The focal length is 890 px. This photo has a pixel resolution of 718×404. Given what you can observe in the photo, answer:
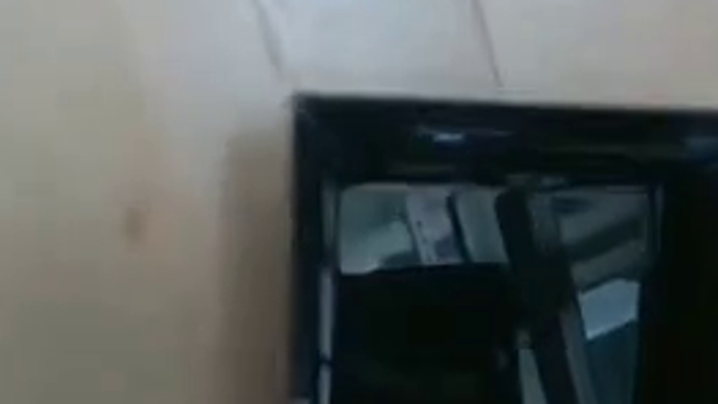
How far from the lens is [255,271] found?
111 mm

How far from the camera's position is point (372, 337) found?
10.3 cm

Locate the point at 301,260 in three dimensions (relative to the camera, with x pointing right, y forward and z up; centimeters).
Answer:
(-0.6, 9.6, -0.6)

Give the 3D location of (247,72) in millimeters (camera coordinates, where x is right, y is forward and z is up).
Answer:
(-14, 110, 15)

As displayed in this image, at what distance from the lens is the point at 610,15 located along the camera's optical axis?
4.86 inches

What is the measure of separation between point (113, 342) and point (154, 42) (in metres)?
0.036

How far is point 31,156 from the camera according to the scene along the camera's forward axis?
103 mm

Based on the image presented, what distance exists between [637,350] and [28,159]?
79mm

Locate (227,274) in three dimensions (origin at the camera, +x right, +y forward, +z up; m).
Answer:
(-0.016, 0.110, -0.009)

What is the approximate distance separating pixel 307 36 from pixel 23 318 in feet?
0.159

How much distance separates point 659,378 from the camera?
0.375 ft

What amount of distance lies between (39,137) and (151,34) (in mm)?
18

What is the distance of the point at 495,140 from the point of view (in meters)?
0.102

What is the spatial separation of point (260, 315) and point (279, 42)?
0.033m

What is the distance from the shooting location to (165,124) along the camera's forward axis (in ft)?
0.352

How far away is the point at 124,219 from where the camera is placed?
0.348ft

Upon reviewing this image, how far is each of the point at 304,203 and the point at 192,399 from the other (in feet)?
0.103

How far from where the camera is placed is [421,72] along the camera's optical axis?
0.116 m
